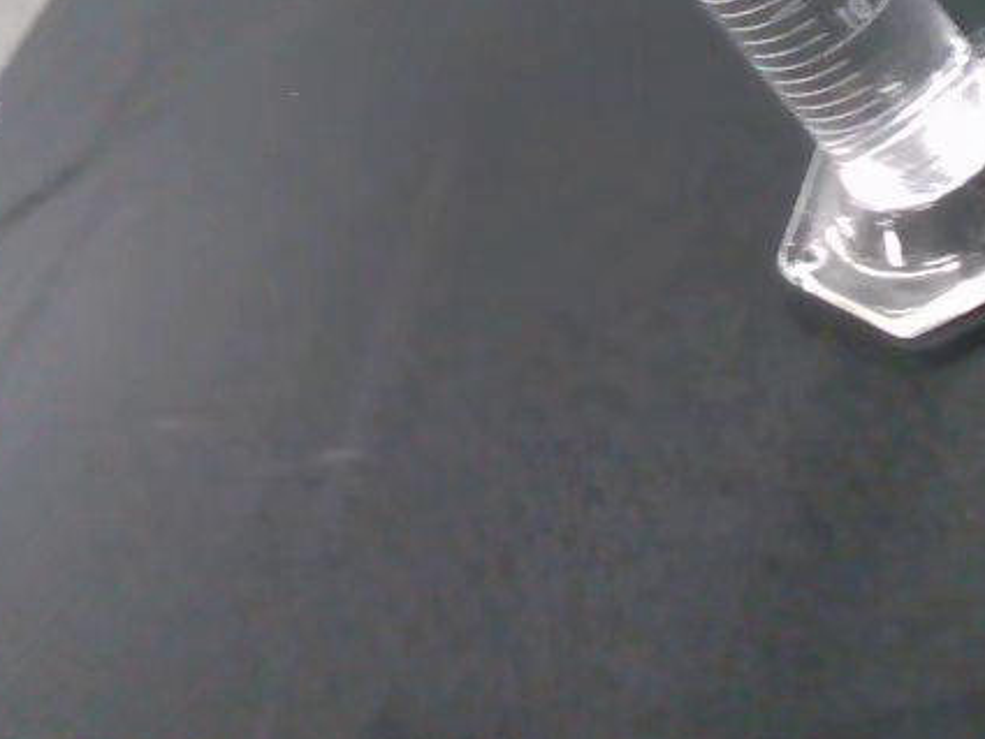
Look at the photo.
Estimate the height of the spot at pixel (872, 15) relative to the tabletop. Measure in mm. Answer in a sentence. Relative to the tabletop, the height of the spot at pixel (872, 15) is 43 mm.
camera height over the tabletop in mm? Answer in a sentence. The lens's height over the tabletop is 148 mm.
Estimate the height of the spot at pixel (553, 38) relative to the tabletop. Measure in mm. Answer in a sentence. Measured up from the tabletop, the spot at pixel (553, 38) is at 0 mm.
